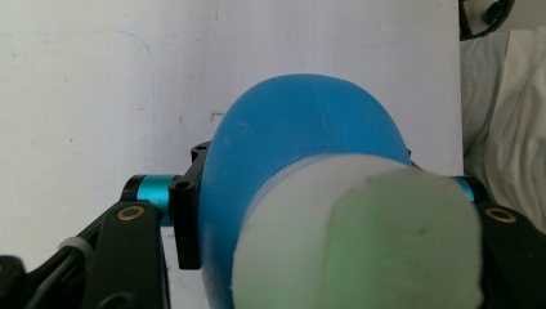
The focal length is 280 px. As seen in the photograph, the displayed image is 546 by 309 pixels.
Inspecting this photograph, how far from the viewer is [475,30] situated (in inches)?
34.61

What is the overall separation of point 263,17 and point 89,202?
0.798 feet

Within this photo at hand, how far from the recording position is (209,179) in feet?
0.309

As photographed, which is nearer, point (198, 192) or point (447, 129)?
point (198, 192)

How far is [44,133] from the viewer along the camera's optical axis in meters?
0.262

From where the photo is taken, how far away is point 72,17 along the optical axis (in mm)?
263

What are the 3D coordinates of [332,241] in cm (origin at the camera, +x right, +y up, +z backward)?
(1.2, -1.8, -5.7)

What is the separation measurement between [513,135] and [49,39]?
54.4 cm

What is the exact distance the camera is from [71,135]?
26.3 centimetres

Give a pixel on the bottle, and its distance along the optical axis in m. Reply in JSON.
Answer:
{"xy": [303, 148], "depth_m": 0.086}

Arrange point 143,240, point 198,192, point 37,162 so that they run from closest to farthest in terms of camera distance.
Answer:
point 143,240, point 198,192, point 37,162

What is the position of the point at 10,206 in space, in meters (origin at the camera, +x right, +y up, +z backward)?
(-0.247, -0.049, -0.261)

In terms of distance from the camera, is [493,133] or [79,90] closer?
[79,90]

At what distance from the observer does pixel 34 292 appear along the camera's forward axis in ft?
0.222

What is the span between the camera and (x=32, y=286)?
0.225 feet

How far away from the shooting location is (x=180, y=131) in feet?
0.876

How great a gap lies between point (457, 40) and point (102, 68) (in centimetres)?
34.8
